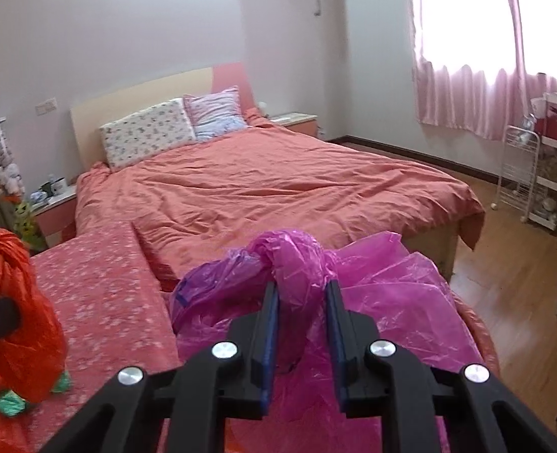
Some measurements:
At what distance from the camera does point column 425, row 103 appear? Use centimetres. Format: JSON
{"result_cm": 222.5}
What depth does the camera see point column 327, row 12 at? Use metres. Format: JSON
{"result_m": 2.609}
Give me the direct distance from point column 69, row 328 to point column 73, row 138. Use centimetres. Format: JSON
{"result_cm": 227.2}
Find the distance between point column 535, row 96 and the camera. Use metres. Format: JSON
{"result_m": 1.374}
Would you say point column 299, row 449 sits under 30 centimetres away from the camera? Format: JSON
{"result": true}
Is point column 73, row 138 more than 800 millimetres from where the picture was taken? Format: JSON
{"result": true}
